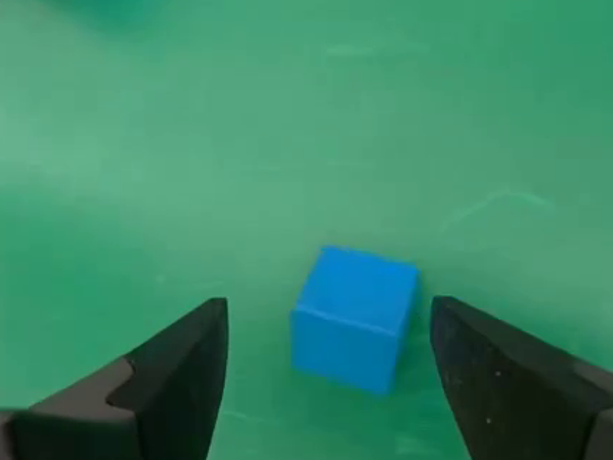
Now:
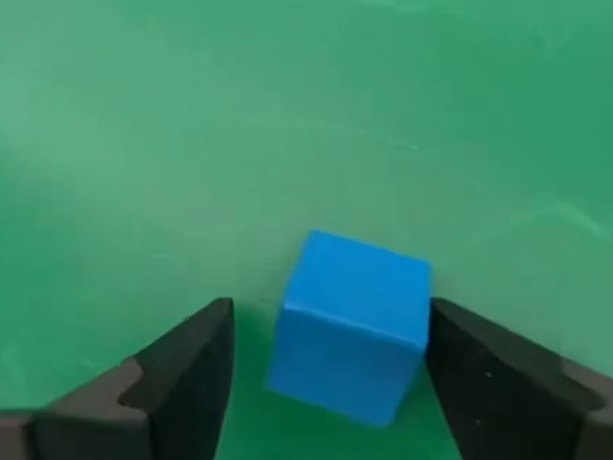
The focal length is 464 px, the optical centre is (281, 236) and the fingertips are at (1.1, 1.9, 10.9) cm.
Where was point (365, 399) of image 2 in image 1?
[364, 373]
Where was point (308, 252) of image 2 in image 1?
[320, 265]
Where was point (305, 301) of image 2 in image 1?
[313, 304]
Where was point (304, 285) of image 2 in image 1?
[314, 291]
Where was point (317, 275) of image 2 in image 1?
[325, 283]
